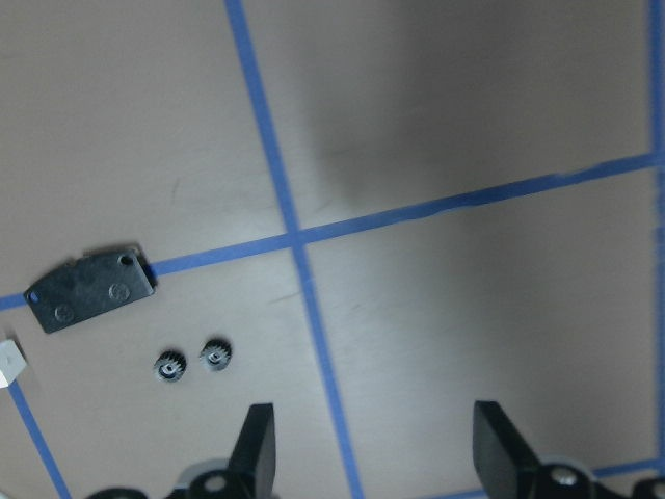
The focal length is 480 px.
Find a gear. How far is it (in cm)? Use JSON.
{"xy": [169, 368], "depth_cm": 35.9}
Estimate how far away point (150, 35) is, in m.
0.295
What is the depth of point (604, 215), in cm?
32.2
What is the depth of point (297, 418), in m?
0.369
